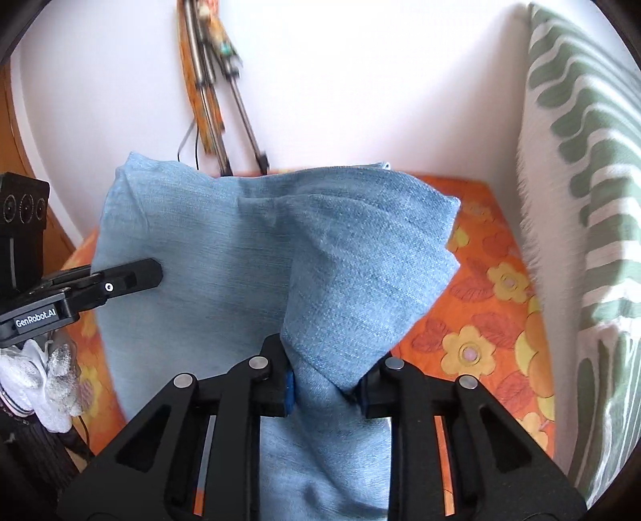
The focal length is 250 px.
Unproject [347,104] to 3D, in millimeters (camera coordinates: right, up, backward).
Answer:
(46, 280, -409)

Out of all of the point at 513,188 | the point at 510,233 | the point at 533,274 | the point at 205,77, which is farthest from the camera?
the point at 513,188

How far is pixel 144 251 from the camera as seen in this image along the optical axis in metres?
0.138

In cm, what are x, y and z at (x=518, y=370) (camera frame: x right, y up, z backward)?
(19.9, -11.8, -17.5)

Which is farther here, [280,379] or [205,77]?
[205,77]

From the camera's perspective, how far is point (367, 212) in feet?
0.263

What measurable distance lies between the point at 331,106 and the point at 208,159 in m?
0.338

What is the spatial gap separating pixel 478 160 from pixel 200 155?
643 mm

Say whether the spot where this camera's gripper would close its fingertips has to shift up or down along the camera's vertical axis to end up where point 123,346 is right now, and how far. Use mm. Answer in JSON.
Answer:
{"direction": "down", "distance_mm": 31}

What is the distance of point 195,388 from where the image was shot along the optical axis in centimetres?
6.4

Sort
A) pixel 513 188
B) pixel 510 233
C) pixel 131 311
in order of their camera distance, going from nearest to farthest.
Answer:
pixel 131 311, pixel 510 233, pixel 513 188

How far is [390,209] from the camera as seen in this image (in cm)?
8.0

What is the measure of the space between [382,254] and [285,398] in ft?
0.174

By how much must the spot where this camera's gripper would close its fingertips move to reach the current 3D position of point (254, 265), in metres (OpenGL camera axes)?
(-0.040, 0.030, -0.009)

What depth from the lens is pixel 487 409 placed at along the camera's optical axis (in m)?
0.050

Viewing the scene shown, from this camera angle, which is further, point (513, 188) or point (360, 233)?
point (513, 188)

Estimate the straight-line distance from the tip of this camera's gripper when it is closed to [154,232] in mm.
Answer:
124

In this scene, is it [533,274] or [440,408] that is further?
[533,274]

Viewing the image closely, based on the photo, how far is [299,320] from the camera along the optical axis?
82 millimetres

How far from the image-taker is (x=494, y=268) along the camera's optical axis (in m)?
0.266

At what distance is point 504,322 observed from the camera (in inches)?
8.46

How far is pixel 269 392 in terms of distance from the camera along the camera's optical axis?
6.7cm

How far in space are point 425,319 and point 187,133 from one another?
2.091 feet

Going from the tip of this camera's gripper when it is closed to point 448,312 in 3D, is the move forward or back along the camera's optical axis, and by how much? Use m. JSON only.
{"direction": "forward", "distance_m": 0.109}

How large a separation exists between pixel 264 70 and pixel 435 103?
329 millimetres

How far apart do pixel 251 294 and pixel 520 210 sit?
0.373m

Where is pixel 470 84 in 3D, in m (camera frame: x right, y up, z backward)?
(0.264, 0.302, -0.312)
